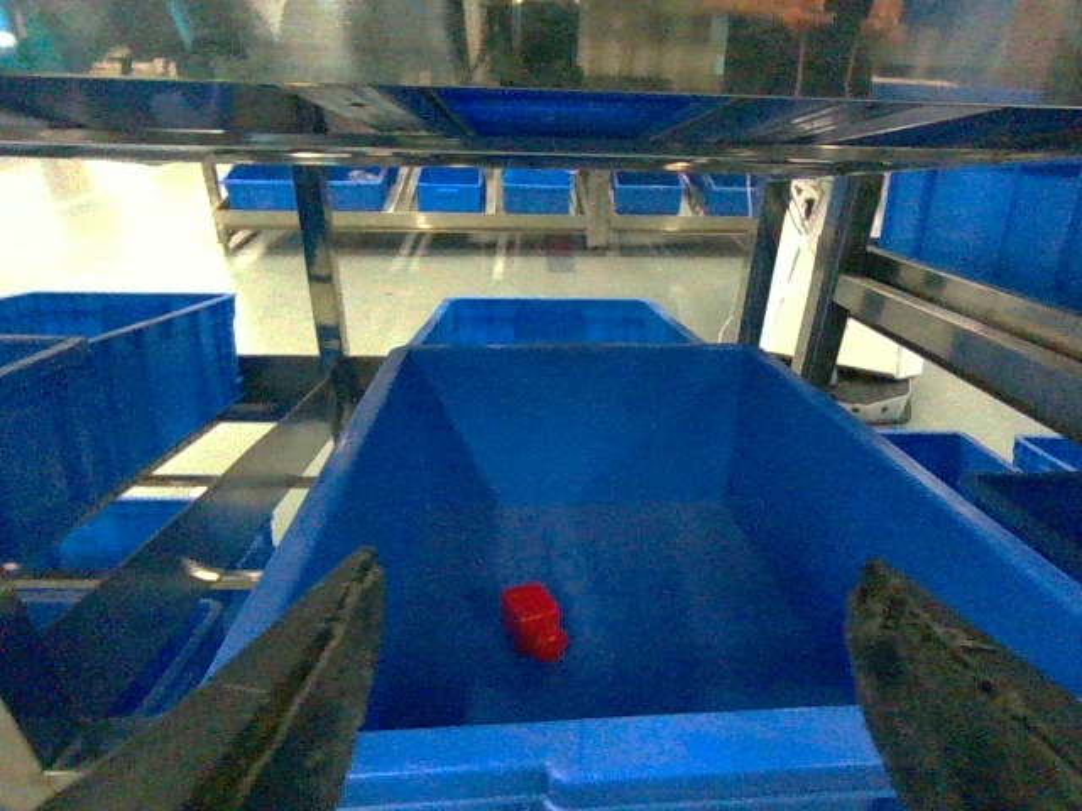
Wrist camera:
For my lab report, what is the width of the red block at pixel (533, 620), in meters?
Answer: 0.041m
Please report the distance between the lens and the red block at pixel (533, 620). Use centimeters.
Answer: 47.7cm
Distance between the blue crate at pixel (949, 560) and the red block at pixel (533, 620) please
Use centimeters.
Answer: 26.3cm
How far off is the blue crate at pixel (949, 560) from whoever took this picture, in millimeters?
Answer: 351mm
